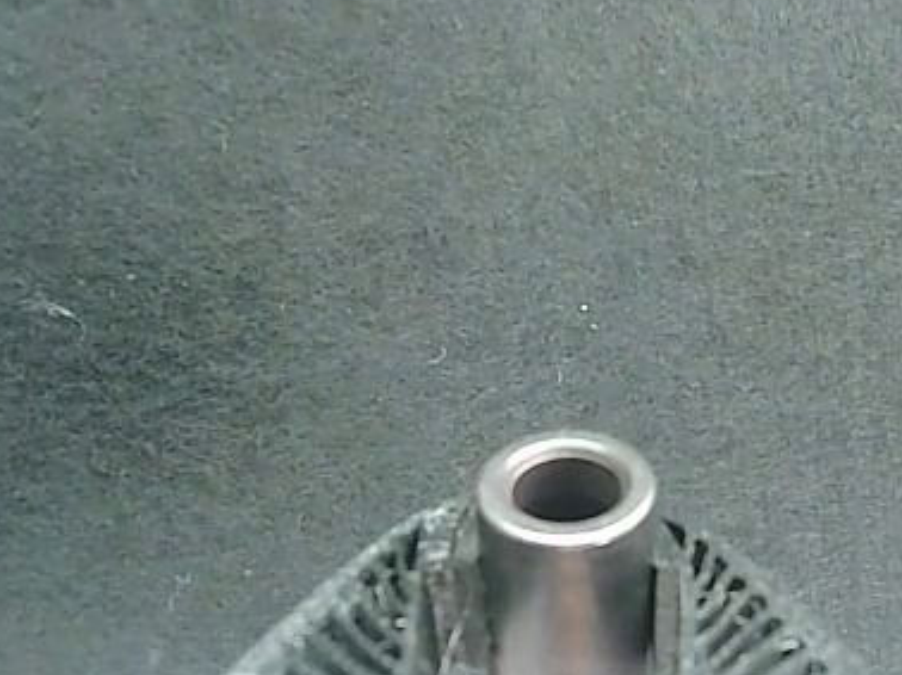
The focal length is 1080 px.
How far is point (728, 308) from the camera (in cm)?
22.9
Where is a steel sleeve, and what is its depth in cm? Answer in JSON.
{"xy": [564, 647], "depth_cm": 11.8}
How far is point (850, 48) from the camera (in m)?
0.244
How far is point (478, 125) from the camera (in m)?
0.216
